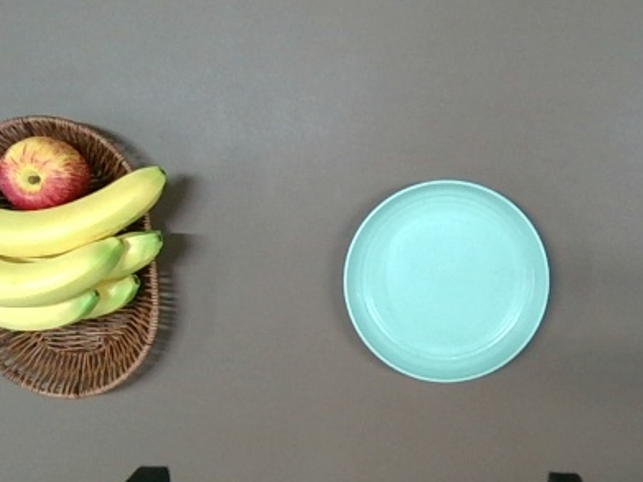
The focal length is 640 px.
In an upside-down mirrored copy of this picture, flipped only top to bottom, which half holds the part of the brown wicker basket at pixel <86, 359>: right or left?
left
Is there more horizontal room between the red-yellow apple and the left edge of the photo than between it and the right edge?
no
